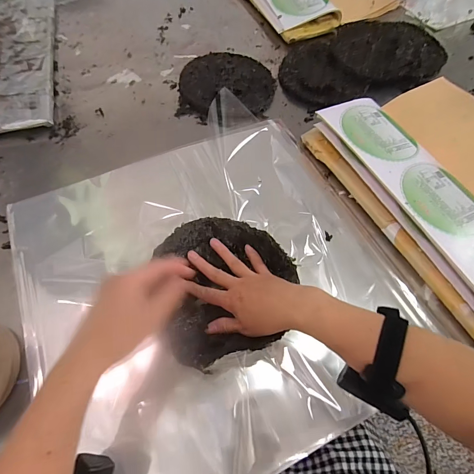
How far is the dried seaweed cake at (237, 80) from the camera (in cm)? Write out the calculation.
Edge pixels: (178, 86), (276, 82)
True size ≈ 20.8 cm
Apparent size = √((276 - 178)² + (86 - 82)²) = 98 px
Focal length ≈ 330 px
Distance from the camera = focal length · true size / apparent size = 330 · 20.8 / 98 = 70.0 cm
